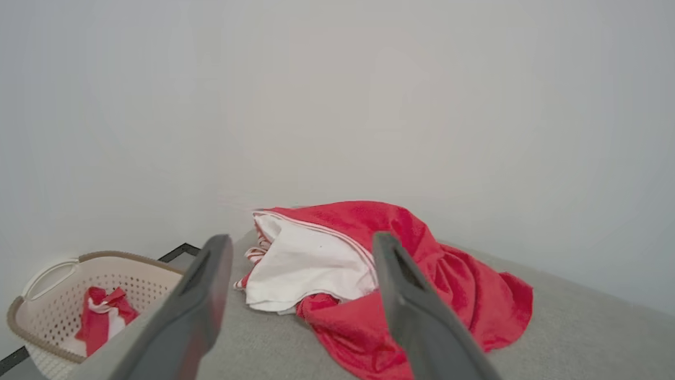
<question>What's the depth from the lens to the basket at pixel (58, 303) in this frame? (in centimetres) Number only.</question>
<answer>58</answer>
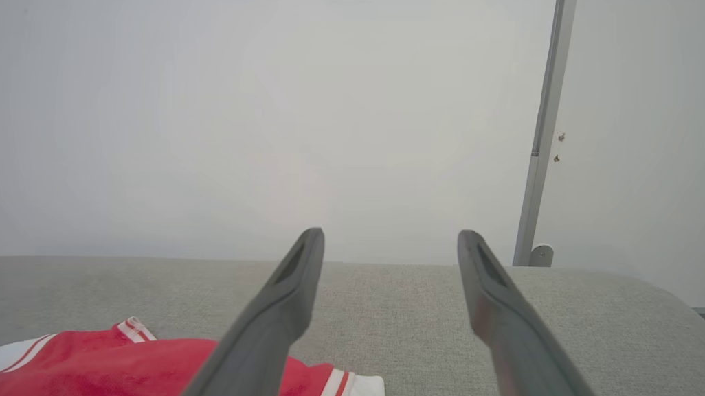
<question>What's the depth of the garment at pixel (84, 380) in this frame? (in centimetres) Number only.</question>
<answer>24</answer>
